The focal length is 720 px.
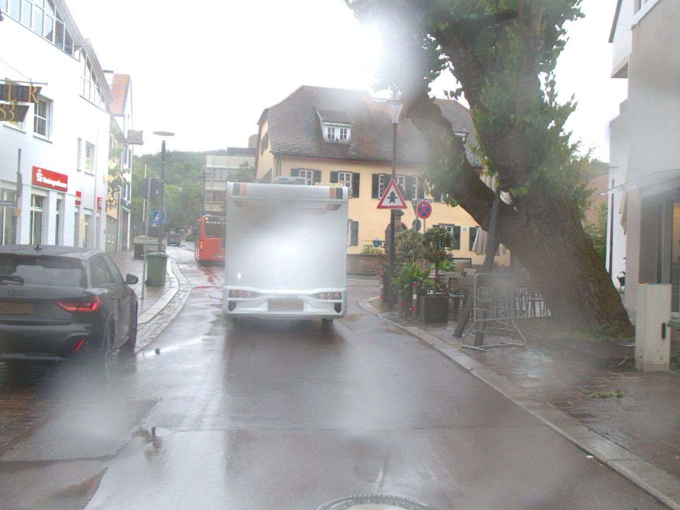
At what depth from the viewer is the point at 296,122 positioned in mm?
49891

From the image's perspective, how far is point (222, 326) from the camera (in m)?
12.5

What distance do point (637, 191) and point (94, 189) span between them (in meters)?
31.4

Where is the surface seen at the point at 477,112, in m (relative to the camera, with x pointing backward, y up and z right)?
(-10.78, 2.05, 2.07)

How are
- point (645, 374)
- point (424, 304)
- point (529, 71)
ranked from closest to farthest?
point (645, 374), point (529, 71), point (424, 304)

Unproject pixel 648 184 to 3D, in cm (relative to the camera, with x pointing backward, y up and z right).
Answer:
(-1744, 166, 755)

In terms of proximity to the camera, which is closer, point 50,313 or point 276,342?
point 50,313

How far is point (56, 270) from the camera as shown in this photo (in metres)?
7.74

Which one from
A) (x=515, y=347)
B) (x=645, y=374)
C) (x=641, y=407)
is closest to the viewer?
(x=641, y=407)

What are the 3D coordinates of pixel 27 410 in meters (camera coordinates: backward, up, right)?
(-7.42, -1.51, -3.17)

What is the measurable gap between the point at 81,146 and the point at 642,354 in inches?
1380

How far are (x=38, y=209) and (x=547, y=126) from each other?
23.8 m

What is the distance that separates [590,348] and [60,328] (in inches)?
279

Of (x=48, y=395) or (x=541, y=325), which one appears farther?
(x=541, y=325)

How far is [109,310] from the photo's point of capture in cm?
779

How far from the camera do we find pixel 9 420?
24.0ft

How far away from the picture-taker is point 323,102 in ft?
172

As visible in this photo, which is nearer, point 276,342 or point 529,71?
point 529,71

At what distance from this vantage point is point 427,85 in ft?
45.3

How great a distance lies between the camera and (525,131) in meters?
10.3

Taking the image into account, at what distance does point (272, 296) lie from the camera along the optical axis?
12.6m

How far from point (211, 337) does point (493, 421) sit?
6.84 m

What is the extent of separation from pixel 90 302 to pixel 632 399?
5859 millimetres
